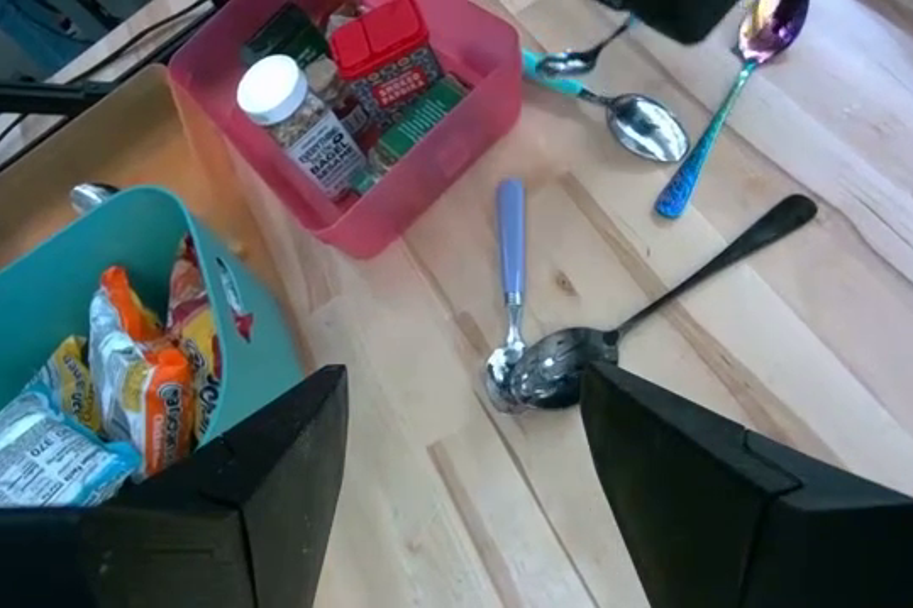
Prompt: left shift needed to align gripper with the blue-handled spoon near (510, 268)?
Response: no

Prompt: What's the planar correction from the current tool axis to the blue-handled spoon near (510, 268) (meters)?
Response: right 0.05 m / down 0.05 m

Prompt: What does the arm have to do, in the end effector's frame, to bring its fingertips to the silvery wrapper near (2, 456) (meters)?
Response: left 0.26 m / down 0.14 m / forward 0.18 m

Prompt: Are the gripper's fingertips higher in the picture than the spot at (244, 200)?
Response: no

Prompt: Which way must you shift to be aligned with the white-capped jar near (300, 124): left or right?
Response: left

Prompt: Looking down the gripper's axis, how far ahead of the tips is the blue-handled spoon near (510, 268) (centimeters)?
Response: 25 cm

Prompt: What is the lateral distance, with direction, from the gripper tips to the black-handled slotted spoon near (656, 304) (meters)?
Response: right 0.13 m

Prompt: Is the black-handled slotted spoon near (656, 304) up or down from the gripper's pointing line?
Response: down

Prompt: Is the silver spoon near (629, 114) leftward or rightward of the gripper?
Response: right

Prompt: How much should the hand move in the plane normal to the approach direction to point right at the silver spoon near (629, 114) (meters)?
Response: right 0.13 m / up 0.04 m

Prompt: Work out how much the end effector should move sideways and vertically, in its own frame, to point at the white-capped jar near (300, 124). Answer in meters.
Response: left 0.09 m / up 0.04 m

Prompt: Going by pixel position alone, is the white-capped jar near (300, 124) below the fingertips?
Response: no

